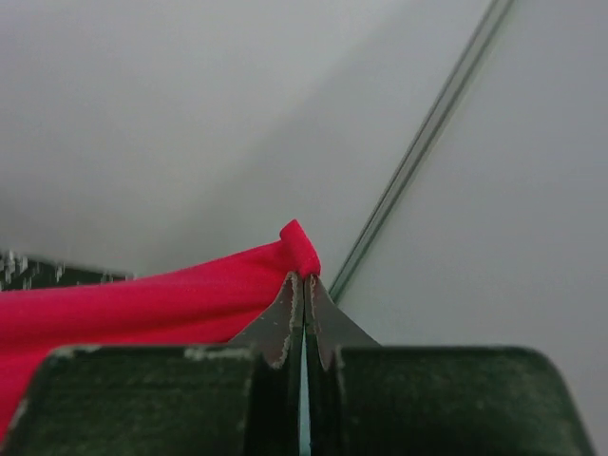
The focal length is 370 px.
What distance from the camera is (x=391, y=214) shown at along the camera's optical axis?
720 mm

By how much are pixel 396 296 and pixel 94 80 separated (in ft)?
1.934

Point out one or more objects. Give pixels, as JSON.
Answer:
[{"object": "t-shirt", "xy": [142, 304]}]

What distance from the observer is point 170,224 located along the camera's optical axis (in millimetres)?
729

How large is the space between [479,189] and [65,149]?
0.655 metres

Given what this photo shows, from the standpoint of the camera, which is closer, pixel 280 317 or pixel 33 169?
pixel 280 317

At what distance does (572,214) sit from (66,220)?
0.801m

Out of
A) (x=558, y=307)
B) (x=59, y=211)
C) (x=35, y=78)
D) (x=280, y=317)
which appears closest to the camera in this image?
(x=280, y=317)

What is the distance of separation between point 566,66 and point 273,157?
43.5cm

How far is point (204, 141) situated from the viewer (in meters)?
0.627

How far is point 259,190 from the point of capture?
699mm

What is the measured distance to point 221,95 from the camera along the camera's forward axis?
1.915ft

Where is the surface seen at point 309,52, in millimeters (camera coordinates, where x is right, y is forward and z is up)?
(2, 559, 271)

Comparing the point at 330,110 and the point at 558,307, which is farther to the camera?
the point at 330,110

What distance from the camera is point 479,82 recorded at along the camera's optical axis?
1.854ft

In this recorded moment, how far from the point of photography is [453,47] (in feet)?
1.887

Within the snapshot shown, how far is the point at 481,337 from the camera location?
18.19 inches

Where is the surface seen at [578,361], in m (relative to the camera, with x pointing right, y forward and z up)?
(0.263, 0.358, -0.126)
